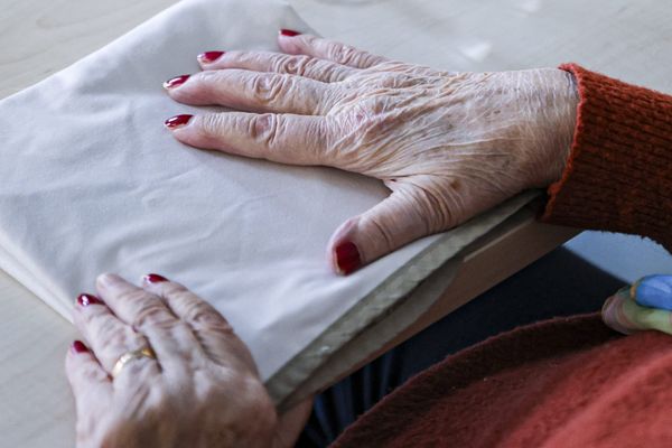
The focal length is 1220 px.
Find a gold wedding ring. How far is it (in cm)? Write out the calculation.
Location: (131, 357)
Endpoints: (112, 369), (151, 350)
Apparent size = √((151 − 112)² + (369 − 350)²) = 43 px
Physical size ≈ 2.0 cm
Distance from the camera = focal length × physical size / apparent size = 1220 × 2.0 / 43 = 56.7 cm
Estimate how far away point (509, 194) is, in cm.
65.3
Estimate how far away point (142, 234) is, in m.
0.618
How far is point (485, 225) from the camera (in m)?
0.641
